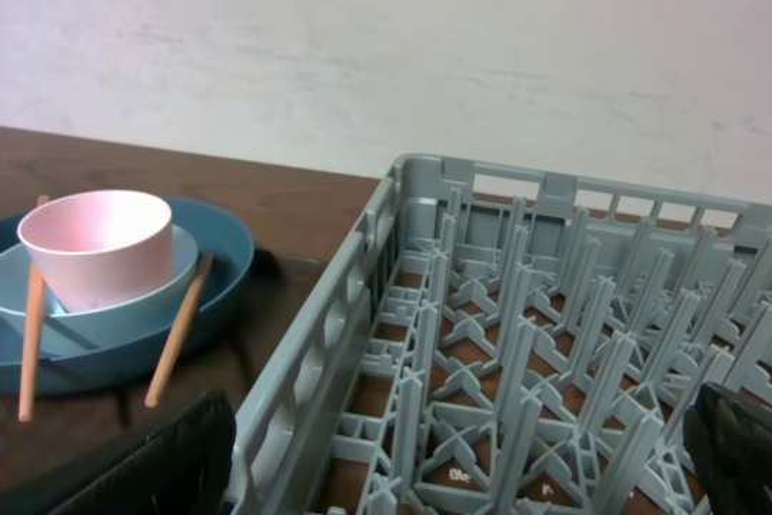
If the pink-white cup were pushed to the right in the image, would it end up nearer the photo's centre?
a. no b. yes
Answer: b
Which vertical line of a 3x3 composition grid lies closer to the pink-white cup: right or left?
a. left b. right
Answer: a
